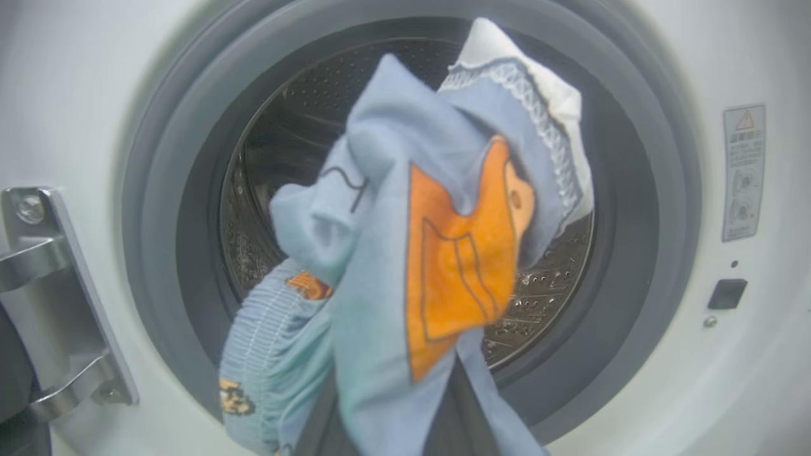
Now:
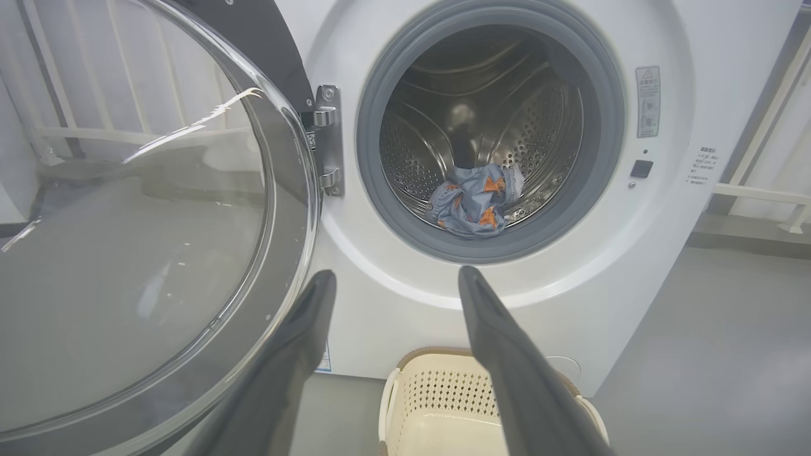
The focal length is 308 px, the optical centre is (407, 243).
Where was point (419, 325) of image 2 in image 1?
out of view
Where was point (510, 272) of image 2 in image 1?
out of view
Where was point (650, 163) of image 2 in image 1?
[742, 284]
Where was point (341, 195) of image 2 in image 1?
[128, 401]
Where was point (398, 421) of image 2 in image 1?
out of view
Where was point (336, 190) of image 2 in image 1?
[113, 396]
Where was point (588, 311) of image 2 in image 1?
out of view
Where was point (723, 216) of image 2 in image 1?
hidden
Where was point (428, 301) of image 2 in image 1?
out of view
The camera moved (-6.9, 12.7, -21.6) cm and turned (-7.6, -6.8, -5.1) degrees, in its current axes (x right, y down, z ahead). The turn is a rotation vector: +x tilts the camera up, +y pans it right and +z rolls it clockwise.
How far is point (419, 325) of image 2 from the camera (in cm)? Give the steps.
In image 1: out of view, so can't triangulate
Depth: about 52.1 cm
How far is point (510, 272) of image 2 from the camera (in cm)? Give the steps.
In image 1: out of view, so can't triangulate
Depth: about 48.2 cm
